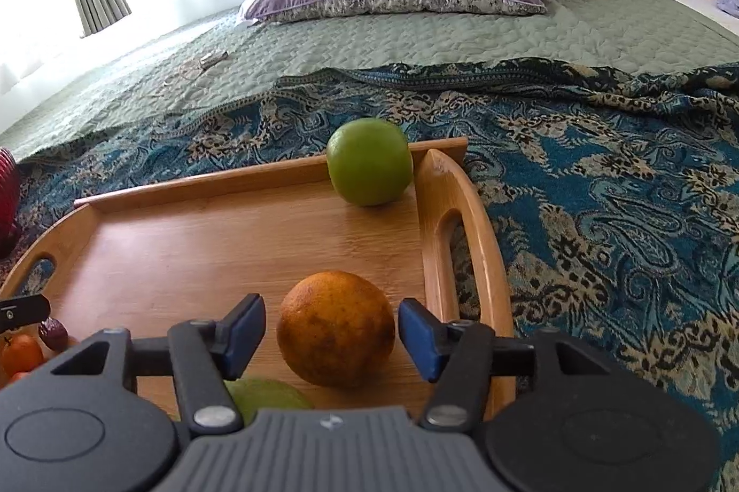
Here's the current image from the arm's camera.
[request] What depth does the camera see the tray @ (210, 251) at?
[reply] 27 centimetres.
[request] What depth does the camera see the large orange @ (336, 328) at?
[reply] 15 centimetres.
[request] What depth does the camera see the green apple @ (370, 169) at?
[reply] 24 centimetres.
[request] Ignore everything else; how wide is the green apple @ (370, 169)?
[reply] 5 centimetres.
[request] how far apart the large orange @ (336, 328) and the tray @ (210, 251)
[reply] 15 centimetres.
